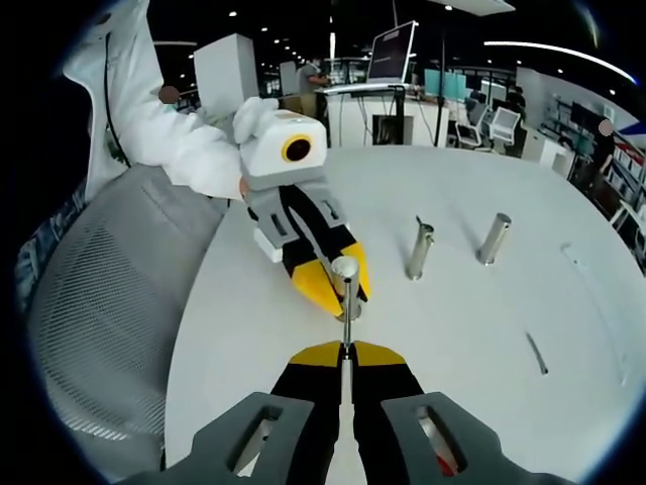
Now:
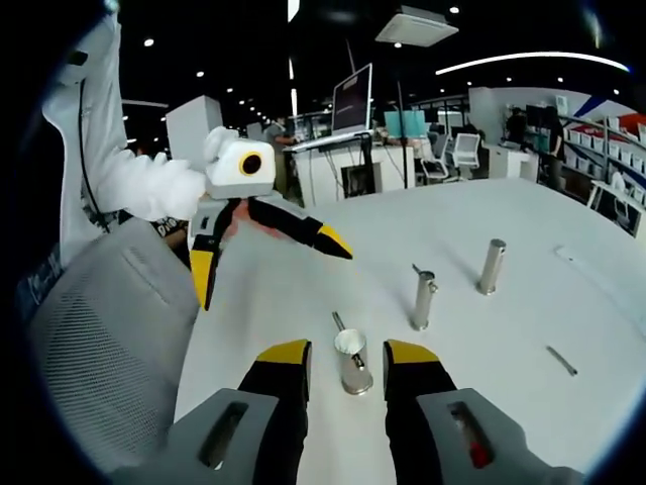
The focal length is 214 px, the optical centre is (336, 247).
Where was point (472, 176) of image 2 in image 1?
[505, 151]
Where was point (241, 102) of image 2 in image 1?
[276, 41]
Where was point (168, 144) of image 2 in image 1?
[194, 81]
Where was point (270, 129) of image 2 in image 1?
[304, 69]
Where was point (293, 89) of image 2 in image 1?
[332, 33]
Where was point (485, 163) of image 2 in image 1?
[520, 143]
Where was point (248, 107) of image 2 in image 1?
[283, 46]
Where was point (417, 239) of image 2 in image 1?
[431, 196]
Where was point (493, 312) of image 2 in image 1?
[485, 283]
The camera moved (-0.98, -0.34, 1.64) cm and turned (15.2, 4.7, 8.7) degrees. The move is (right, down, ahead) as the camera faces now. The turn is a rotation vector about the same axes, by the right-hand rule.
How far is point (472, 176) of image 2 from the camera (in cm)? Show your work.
Match in image 1: (505, 151)
Lens distortion: too large to triangulate
Depth by eye ≈ 317.1 cm
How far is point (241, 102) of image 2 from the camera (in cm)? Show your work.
Match in image 1: (276, 41)
Lens distortion: too large to triangulate
Depth by eye ≈ 392.1 cm
